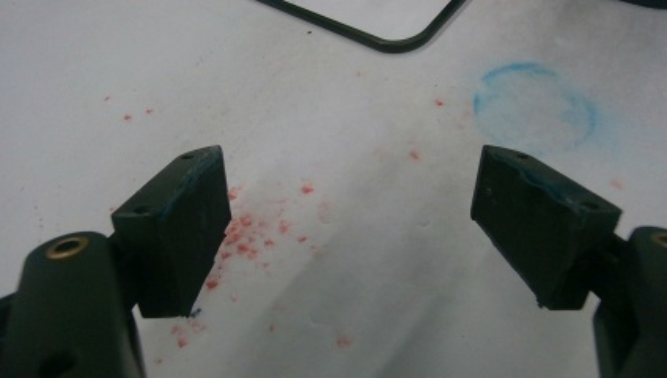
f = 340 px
Q1. Please tell me the depth of pixel (612, 248) as seen from the camera.
A1. It's roughly 7 cm from the lens.

Q2. From this vantage point, how far off is pixel (518, 241)?
A2. About 8 cm from the camera.

Q3. What is the distance between the camera and pixel (636, 271)?
A3. Pixel (636, 271) sits about 6 cm away.

Q4. How much farther than pixel (318, 273) is pixel (36, 233) from the camera?
A4. Close to 3 cm.

